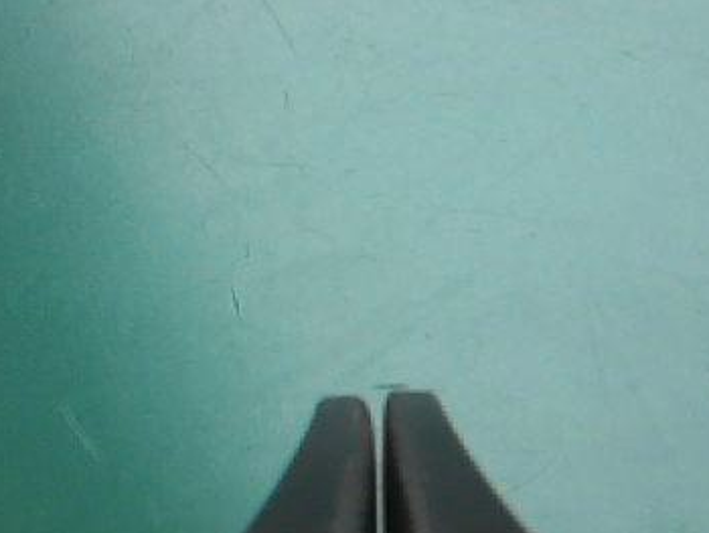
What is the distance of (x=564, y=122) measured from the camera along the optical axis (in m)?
0.31

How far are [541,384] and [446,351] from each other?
28 millimetres

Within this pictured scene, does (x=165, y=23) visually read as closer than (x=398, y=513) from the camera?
No

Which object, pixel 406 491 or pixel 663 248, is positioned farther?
pixel 663 248

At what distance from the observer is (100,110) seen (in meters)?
0.32

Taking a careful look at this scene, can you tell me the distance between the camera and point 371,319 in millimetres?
291

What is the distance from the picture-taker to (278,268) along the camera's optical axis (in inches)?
11.67

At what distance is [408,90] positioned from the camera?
0.32m

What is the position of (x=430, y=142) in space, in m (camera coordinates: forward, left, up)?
(0.311, -0.024, 0.039)

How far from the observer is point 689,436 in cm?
28.0

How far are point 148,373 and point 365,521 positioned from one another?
20.2 centimetres

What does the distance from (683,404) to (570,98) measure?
0.10m

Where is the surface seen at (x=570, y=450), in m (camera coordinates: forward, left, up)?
(0.279, -0.059, -0.051)

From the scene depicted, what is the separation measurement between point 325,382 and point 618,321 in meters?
0.09

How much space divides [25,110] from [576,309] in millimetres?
180

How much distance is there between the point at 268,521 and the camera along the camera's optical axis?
89 millimetres

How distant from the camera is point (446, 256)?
11.73 inches

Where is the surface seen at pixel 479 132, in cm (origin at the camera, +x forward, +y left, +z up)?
(31.2, -3.9, 4.2)

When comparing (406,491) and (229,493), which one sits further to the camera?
(229,493)

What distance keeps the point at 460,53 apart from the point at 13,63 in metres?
0.14

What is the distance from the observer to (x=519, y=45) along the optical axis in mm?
324
